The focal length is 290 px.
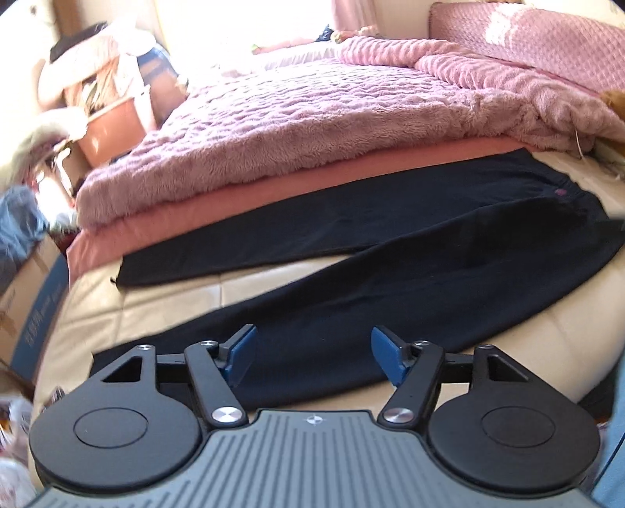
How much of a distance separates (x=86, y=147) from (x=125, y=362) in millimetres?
2068

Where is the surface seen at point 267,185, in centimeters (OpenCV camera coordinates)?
(-8.6, -14.0, 51.9)

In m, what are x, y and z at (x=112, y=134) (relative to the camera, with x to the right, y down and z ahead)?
(-1.270, -0.804, 1.405)

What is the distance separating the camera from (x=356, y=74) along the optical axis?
117.4 centimetres

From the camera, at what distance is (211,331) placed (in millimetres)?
336

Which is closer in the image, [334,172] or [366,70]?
[334,172]

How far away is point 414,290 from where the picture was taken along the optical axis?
335mm

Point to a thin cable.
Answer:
(578, 144)

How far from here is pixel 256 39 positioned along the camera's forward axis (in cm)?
183.5

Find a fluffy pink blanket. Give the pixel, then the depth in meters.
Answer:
[313,129], 0.505 meters

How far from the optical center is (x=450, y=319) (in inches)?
11.78

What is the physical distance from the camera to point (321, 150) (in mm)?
519

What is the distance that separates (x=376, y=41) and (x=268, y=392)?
1780 millimetres

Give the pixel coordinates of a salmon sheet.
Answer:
[234, 202]

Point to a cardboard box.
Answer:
(28, 304)

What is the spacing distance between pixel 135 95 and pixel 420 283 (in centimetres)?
187.8

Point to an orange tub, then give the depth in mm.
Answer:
[113, 133], 1403 mm

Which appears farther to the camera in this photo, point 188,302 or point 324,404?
point 188,302

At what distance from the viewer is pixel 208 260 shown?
1.433 ft

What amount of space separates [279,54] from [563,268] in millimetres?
2160

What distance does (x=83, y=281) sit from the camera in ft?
1.575

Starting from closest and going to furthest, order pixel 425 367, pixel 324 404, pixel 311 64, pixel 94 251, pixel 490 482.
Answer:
pixel 490 482 → pixel 425 367 → pixel 324 404 → pixel 94 251 → pixel 311 64

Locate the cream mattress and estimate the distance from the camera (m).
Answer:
[163,304], 0.391 m
